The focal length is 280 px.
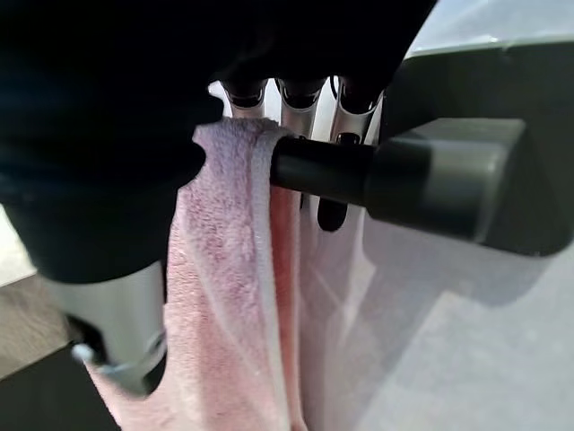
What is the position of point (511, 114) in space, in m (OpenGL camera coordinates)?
(0.102, 0.048, -0.120)

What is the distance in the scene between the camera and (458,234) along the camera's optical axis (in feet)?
0.26

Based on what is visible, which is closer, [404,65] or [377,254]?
[404,65]

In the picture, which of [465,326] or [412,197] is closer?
[412,197]

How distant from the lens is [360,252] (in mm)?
206

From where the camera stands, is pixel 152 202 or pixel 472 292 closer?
pixel 152 202

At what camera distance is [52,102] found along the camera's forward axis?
0.04 meters

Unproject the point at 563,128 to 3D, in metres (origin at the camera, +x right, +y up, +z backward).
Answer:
(0.113, 0.039, -0.108)

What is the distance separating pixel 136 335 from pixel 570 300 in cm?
18.5

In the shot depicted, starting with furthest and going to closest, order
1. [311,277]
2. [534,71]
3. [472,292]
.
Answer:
[311,277] → [472,292] → [534,71]

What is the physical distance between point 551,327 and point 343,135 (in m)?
0.14

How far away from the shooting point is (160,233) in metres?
0.07

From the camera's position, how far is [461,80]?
0.13 metres

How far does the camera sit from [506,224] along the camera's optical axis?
13.1cm

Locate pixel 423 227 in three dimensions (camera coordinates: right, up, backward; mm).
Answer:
(45, 0, -85)

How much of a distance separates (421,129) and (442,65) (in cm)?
6.5

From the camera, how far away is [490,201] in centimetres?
7.2

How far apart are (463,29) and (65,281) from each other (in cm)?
17.7

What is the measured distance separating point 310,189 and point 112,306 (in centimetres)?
7.1

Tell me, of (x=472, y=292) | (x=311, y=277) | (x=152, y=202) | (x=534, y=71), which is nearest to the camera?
(x=152, y=202)

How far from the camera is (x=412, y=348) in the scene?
0.20m

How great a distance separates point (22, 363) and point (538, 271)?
1.901ft

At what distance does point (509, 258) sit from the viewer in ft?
0.47
